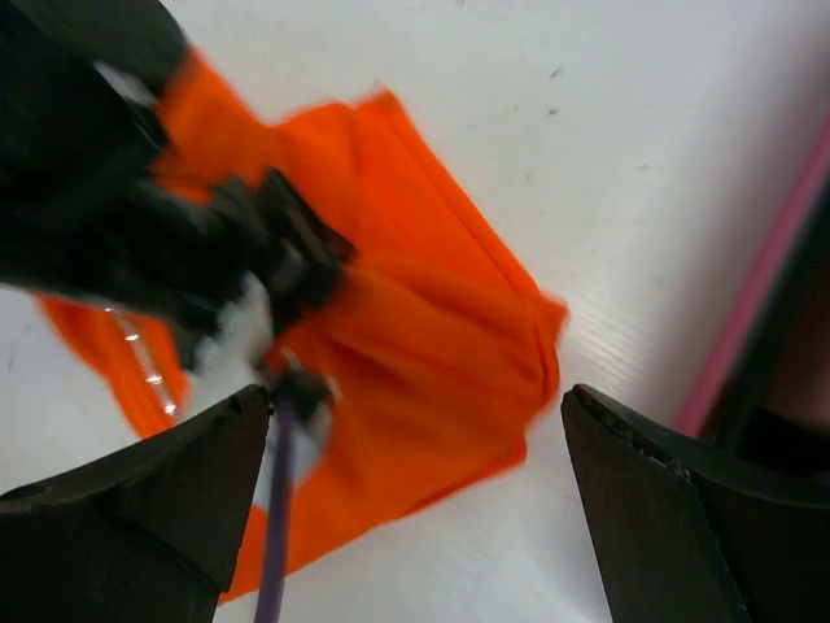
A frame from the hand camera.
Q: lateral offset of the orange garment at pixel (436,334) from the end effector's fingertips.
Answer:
Around 1.2 cm to the right.
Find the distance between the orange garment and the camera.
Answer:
The camera is 31.9 cm from the orange garment.
